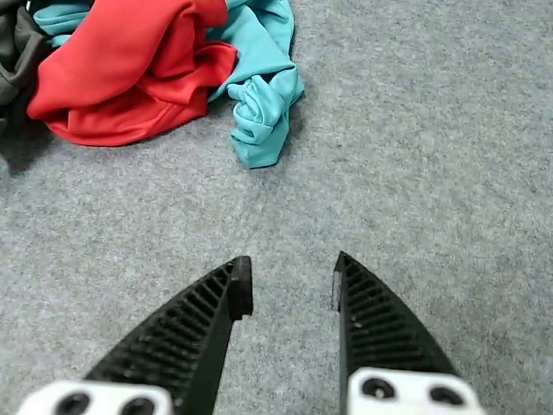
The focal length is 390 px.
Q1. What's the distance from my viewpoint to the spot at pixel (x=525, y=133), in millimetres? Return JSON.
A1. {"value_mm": 324}

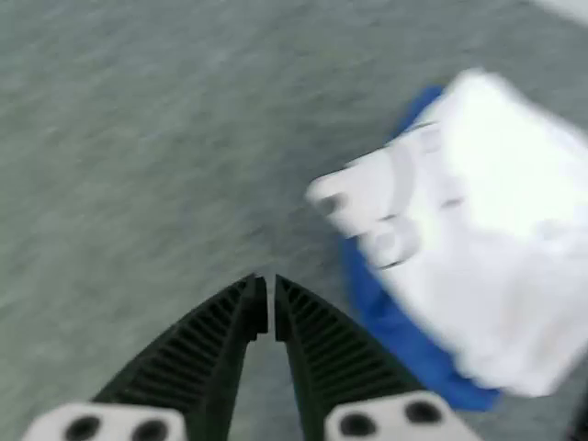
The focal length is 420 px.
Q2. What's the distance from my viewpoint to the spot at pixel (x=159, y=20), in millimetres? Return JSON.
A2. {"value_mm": 316}

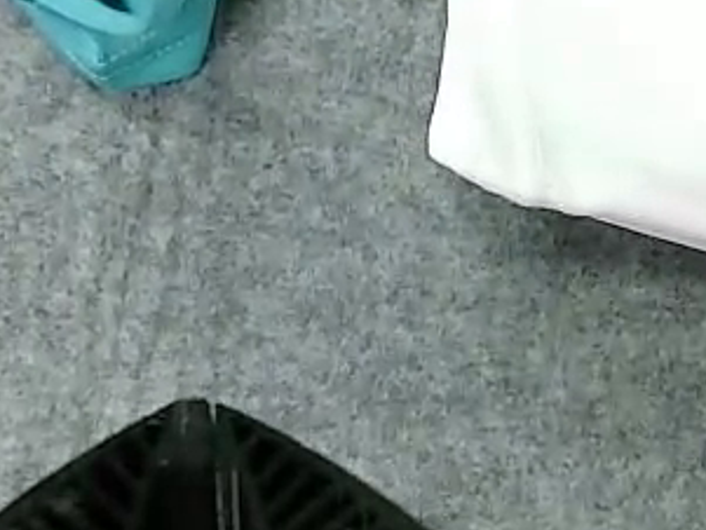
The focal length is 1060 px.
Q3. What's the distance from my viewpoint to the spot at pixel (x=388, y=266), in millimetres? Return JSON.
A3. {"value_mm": 230}

